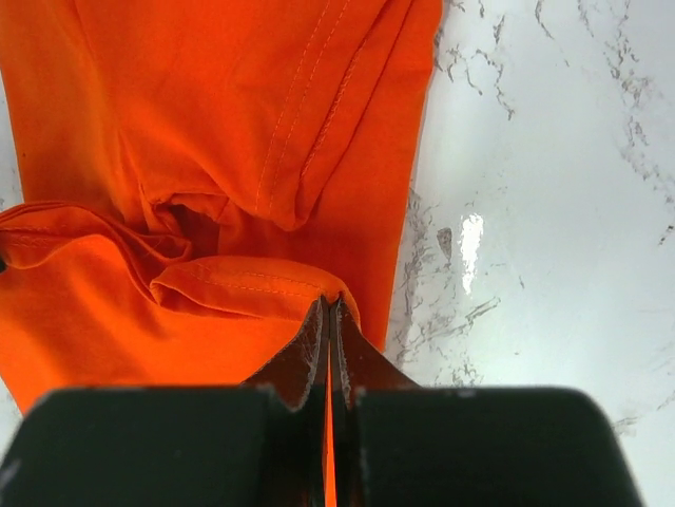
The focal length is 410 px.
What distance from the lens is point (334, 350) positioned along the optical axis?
101 mm

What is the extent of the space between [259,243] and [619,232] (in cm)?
16.4

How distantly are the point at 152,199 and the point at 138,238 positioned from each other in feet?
0.07

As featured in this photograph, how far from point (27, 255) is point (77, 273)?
2.2 centimetres

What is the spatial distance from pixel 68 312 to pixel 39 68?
12.6 cm

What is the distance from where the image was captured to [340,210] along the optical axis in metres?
0.19

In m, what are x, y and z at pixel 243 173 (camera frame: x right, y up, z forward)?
(-0.041, 0.035, 0.181)

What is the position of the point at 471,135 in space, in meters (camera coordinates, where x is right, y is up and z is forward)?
(0.060, 0.053, 0.182)

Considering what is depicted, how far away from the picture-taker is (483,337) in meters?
0.21

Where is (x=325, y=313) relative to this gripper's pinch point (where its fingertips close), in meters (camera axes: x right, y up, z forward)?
(-0.001, 0.002, -0.016)

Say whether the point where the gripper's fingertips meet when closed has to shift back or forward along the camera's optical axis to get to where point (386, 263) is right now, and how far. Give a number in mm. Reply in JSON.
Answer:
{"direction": "forward", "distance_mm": 48}

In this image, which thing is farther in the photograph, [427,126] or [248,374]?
[248,374]

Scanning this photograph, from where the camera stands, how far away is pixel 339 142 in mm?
185

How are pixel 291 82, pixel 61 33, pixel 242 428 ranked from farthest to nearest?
1. pixel 61 33
2. pixel 291 82
3. pixel 242 428

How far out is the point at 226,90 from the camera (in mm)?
183

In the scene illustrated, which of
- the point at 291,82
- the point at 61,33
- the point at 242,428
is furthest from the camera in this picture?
the point at 61,33

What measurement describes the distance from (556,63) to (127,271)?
0.705 ft

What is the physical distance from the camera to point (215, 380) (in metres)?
0.21

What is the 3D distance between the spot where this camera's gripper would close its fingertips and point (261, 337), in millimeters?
61

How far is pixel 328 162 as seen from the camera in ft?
0.61

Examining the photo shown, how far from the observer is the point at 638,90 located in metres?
0.17

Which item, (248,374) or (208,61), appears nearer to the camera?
(208,61)

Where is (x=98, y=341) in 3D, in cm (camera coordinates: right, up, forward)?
(-12.7, -4.7, 21.9)

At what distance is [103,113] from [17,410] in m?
0.23

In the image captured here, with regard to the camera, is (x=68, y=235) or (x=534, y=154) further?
(x=68, y=235)

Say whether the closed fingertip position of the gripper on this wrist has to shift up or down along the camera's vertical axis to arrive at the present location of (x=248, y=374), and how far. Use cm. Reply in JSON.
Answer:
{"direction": "down", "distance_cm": 3.9}

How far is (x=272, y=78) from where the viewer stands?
177mm
